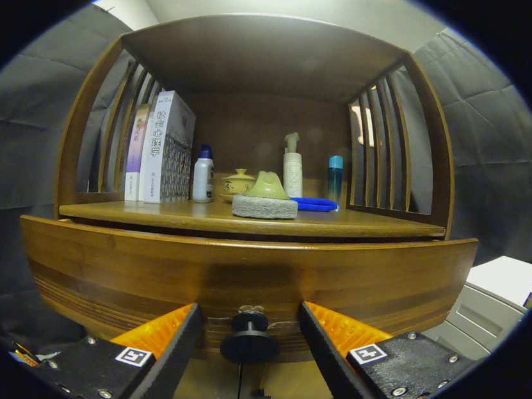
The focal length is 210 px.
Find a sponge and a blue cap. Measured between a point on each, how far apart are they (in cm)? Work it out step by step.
Sponge: at (251, 207), depth: about 21.2 cm
Blue cap: at (337, 162), depth: about 44.0 cm
Gap across the image: about 24.3 cm
Depth gap = 44.0 - 21.2 = 22.8 cm
Distance = sqrt(gap across the image^2 + depth gap^2) = sqrt(24.3^2 + 22.8^2) = 33.3 cm
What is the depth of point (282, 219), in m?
0.22
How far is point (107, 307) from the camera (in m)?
0.15
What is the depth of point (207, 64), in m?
0.35
